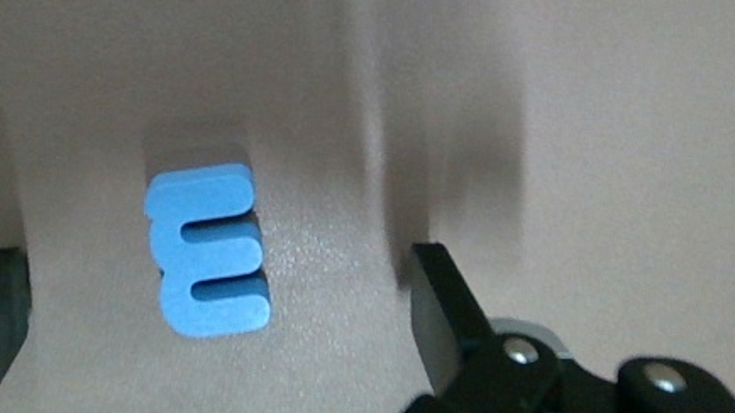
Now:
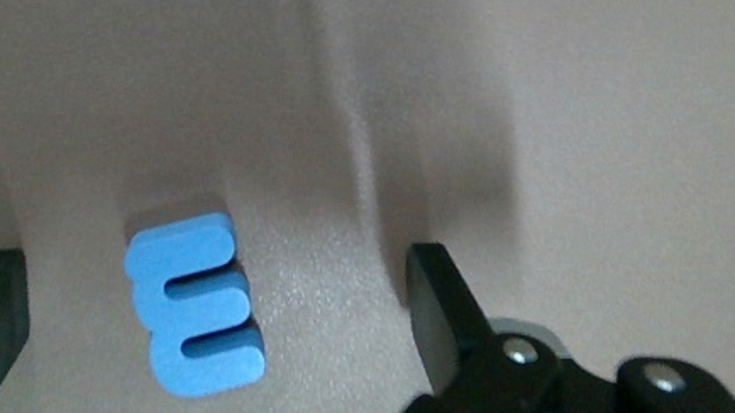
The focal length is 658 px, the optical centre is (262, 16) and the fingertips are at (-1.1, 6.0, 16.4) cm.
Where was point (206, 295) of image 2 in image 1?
[220, 242]
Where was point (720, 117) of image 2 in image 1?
out of view
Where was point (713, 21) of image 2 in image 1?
out of view
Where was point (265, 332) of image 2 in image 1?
[271, 283]
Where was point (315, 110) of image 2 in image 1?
[336, 77]
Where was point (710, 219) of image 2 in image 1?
[718, 218]
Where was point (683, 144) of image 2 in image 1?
[701, 144]
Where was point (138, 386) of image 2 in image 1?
[143, 329]
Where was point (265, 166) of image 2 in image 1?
[287, 124]
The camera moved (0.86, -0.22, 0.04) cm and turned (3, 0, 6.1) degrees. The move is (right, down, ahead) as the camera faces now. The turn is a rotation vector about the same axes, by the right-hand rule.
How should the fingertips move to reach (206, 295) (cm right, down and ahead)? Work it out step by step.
Match in image 1: (220, 242)
Lens distortion: small
With the camera's turn undone = (220, 242) rotated by (-3, 0, -6.1) degrees = (246, 284)
Parallax in x = 246 - 206 = 40 px
Pixels from centre = 246 - 262 = -16 px
Depth = (focal length · move right - pixels from centre · move ahead) / parallax = (658 · 0.86 - (-16) · 0.04) / 40 = (565.88 - (-0.64)) / 40 = 566.52 / 40 = 14.2 cm
Right of the camera = (x - centre x) · depth / focal length = (206 - 262) · 14.2 / 658 = -1.2 cm
Down from the camera = (y - centre y) · depth / focal length = (295 - 16) · 14.2 / 658 = 6.0 cm
From the fingertips = (right, down, depth) - fingertips = (-1.2, 6.0, 14.2) - (-1.1, 6.0, 16.4) = (-0.1, 0.0, -2.2) cm
Between the fingers? yes
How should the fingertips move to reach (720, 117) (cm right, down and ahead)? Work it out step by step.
Match in image 1: out of view, so can't triangulate
Estimated depth ≈ 15.0 cm
Right of the camera ≈ 10.6 cm
Down from the camera ≈ 2.3 cm
From the fingertips = (right, down, depth) - fingertips = (10.6, 2.3, 15.0) - (-1.1, 6.0, 16.4) = (11.7, -3.7, -1.4) cm
Between the fingers? no
